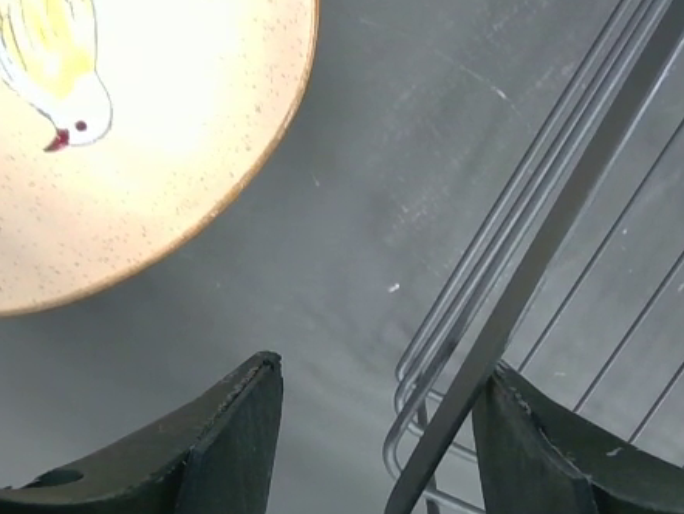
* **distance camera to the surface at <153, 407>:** 9.3 inches.
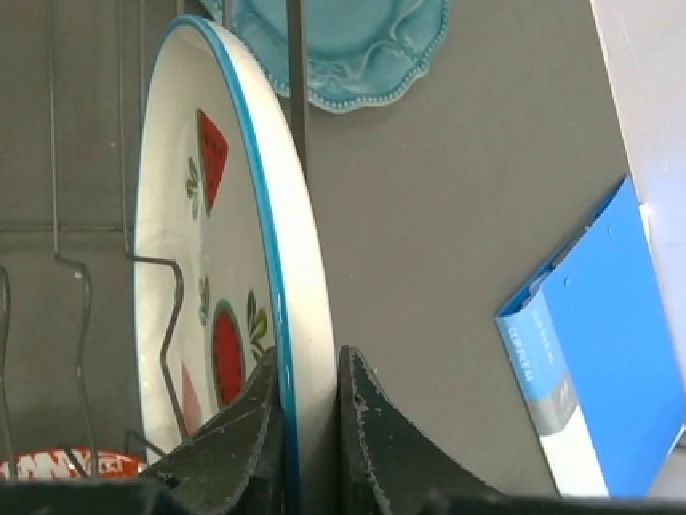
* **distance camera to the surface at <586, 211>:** 22.9 inches.
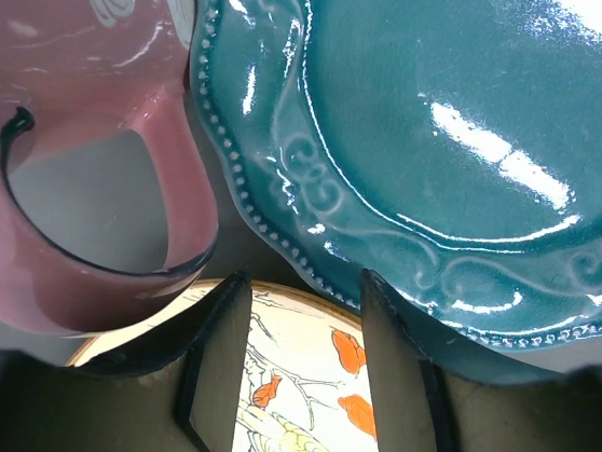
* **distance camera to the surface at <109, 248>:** 7.3 inches.
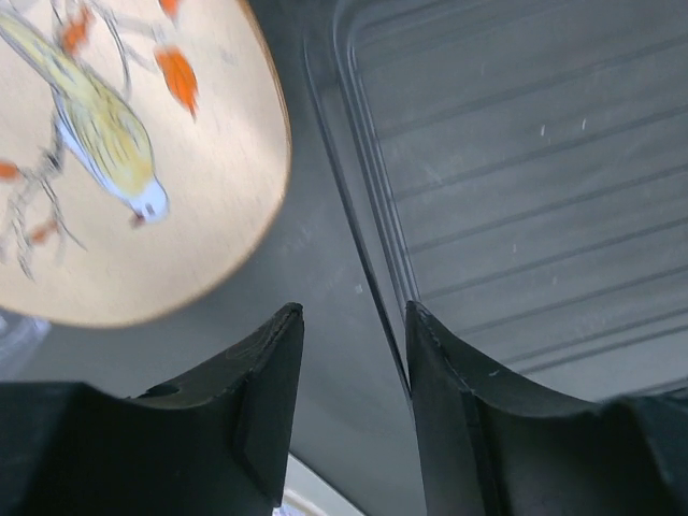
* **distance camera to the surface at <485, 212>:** 9.1 inches.
